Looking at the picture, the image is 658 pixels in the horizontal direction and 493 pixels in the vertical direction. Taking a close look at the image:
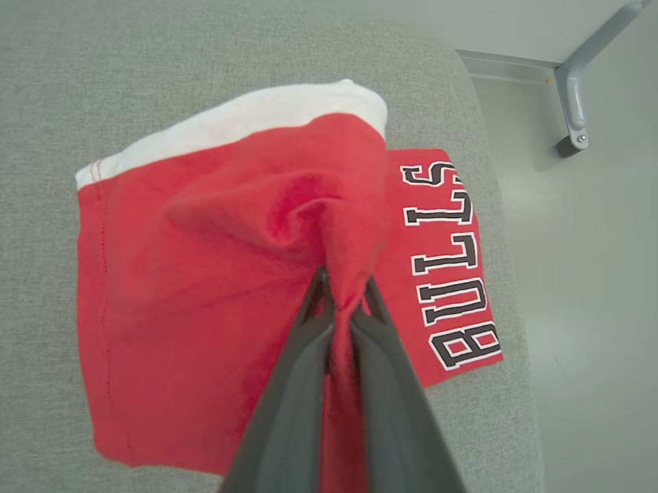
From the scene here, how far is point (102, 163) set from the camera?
0.689 ft

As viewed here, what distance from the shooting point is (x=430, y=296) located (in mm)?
225

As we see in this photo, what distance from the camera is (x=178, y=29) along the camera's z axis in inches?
9.87

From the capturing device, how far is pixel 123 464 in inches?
7.35

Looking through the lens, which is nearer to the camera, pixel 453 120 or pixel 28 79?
pixel 28 79

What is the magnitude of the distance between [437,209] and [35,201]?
10.17 inches

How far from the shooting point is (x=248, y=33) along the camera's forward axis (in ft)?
0.874

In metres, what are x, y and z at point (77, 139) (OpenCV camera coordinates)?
(-0.162, -0.069, 0.211)

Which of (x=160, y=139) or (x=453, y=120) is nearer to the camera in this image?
(x=160, y=139)

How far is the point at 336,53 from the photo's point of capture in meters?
0.285

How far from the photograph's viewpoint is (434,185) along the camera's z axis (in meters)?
0.243

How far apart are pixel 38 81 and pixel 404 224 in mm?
262

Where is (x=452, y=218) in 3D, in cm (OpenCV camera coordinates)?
(8.9, -2.0, 24.2)

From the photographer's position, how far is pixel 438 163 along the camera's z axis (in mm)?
256

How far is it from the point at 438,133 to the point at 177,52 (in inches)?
8.48

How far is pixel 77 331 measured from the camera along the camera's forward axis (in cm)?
19.1

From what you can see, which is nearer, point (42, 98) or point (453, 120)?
point (42, 98)

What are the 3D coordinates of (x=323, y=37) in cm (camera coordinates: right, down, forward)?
(-0.4, -18.0, 28.7)

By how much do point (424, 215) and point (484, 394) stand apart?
5.45 inches

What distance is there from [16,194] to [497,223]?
338 millimetres

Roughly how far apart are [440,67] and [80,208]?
1.021ft
